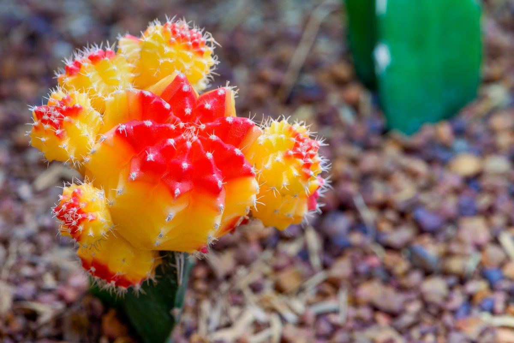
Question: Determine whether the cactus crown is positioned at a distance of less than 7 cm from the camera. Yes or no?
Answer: no

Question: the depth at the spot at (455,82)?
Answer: 24.4 cm

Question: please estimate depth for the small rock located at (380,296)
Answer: 19.7 cm

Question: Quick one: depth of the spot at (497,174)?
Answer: 22.9 cm

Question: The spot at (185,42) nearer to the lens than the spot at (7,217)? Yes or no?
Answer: yes

